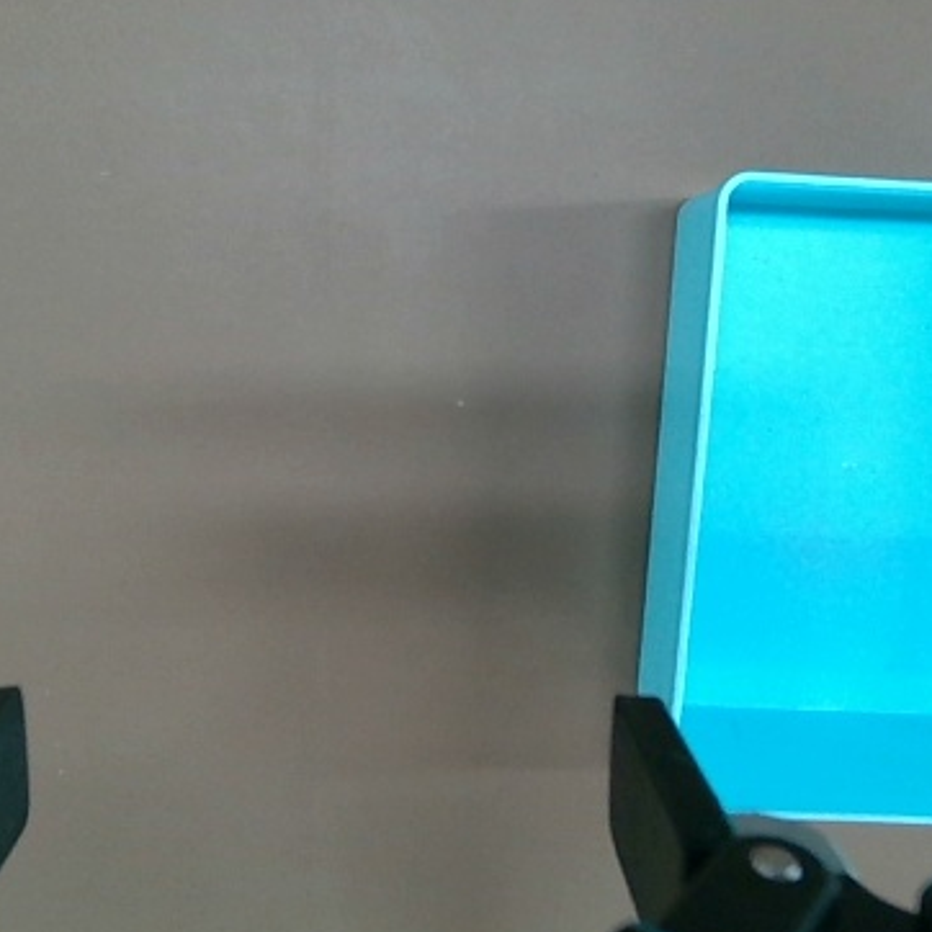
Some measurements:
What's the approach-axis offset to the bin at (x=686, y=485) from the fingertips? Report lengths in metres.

About 0.337 m, forward only.

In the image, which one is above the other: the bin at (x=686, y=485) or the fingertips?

In the image, the bin at (x=686, y=485) is above the fingertips.

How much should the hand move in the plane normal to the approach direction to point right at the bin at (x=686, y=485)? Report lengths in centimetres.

It's 16.2 cm right and 4.5 cm down.

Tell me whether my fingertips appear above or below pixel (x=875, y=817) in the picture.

The fingertips appear above pixel (x=875, y=817) in the picture.

